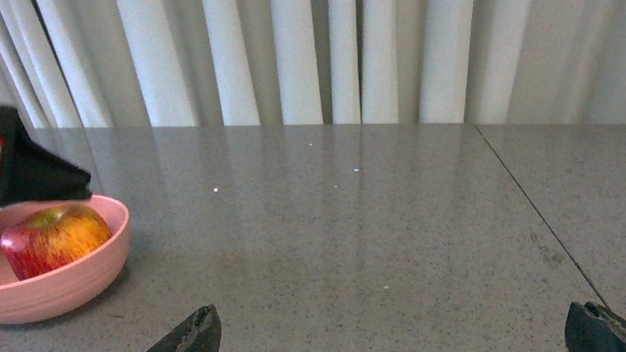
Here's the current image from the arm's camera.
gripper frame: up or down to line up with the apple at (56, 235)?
Down
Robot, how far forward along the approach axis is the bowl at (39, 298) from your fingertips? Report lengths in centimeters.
About 14.3 centimeters
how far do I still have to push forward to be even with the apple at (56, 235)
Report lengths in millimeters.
About 190 millimeters
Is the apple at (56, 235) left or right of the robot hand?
Left
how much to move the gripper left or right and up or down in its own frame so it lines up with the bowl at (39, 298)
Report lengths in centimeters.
Left by 21.3 centimeters and down by 11.9 centimeters
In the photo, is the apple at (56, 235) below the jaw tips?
No
